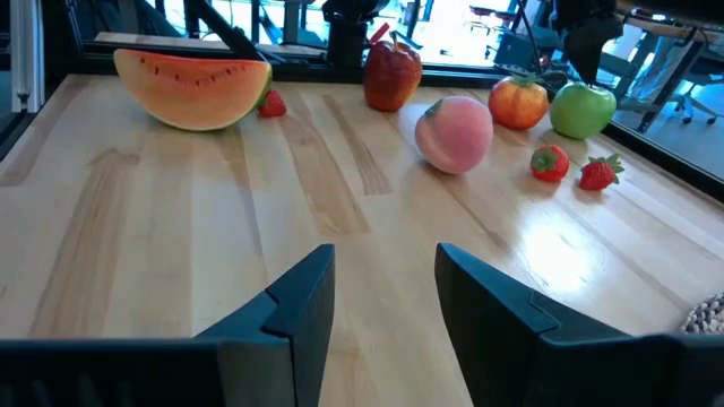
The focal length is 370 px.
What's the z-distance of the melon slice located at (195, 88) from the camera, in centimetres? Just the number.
35.4
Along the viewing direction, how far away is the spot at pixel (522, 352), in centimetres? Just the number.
6.6
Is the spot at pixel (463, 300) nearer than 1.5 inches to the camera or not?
no
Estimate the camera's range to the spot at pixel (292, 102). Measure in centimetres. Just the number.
47.8
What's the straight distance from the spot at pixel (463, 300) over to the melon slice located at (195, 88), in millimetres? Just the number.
348
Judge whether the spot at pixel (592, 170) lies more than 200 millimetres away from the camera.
yes
